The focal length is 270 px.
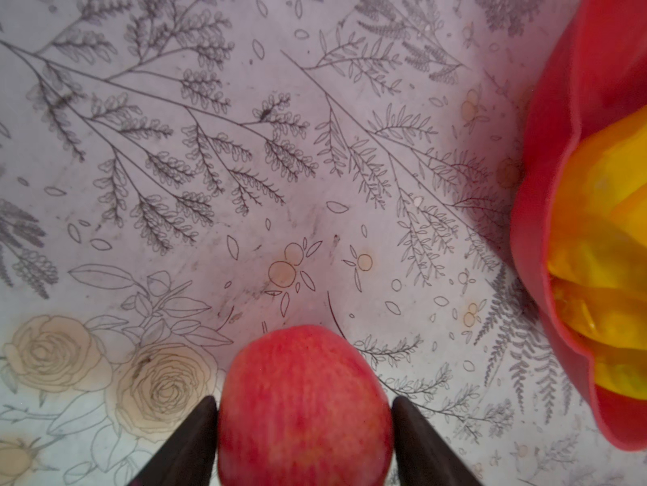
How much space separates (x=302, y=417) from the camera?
70 mm

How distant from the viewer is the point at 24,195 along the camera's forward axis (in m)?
0.087

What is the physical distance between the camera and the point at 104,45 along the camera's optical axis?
0.094 meters

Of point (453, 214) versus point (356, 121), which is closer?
point (356, 121)

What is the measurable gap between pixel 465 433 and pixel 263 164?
0.189 metres

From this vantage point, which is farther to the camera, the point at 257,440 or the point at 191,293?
the point at 191,293

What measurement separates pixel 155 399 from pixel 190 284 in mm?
46

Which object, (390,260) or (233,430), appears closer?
(233,430)

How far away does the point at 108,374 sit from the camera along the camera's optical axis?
98 millimetres

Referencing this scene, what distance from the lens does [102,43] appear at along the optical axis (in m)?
0.094

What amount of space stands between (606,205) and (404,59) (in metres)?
0.125

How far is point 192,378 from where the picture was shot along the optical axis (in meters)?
0.109

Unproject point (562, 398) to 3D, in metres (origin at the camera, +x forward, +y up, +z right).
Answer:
(0.204, -0.105, 0.173)

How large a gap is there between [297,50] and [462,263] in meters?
0.134

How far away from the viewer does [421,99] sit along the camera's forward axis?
0.477 feet

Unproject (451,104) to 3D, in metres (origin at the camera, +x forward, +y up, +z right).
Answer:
(0.152, 0.069, 0.067)

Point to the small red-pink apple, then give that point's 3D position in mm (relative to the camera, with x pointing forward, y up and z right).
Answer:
(305, 414), at (71, -43, -5)

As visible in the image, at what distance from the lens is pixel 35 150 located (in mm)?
88
